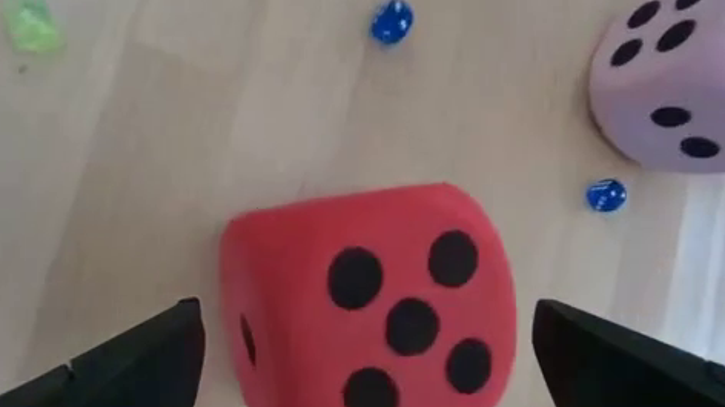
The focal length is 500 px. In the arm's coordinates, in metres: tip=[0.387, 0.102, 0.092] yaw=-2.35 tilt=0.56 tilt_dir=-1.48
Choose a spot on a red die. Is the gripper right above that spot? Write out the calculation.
Red die: pixel (343, 309)
Going straight down, the gripper lands at: (341, 312)
Gap right in the picture ≈ 0.001 m
Gap up in the picture ≈ 0.001 m
Picture right, in the arm's axes = (cos(yaw), sin(yaw)) = (cos(-2.35), sin(-2.35)) = (-0.703, -0.711)
Picture up, in the arm's axes = (-sin(yaw), cos(yaw)) = (0.711, -0.703)
Move = gap right × picture right + gap up × picture up = 0.001 × (-0.703, -0.711) + 0.001 × (0.711, -0.703) = (0.000, -0.001) m
Goal = tip + move = (0.387, 0.102) + (0.000, -0.001) = (0.387, 0.101) m
Length of the move = √(0.000² + (-0.001)²) = 0.001 m
Lined up (within 0.02 m)? 0.001 < 0.02, so yes
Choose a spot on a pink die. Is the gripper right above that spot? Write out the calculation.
Pink die: pixel (708, 62)
Going straight down, the gripper lands at: (341, 312)
Gap right in the picture ≈ 0.184 m
Gap up in the picture ≈ 0.101 m
Picture right, in the arm's axes = (cos(yaw), sin(yaw)) = (cos(-2.35), sin(-2.35)) = (-0.703, -0.711)
Picture up, in the arm's axes = (-sin(yaw), cos(yaw)) = (0.711, -0.703)
Move = gap right × picture right + gap up × picture up = 0.184 × (-0.703, -0.711) + 0.101 × (0.711, -0.703) = (-0.058, -0.202) m
Goal = tip + move = (0.387, 0.102) + (-0.058, -0.202) = (0.329, -0.100) m
Length of the move = √((-0.058)² + (-0.202)²) = 0.210 m
Lined up (within 0.02 m)? 0.210 ≥ 0.02, so no
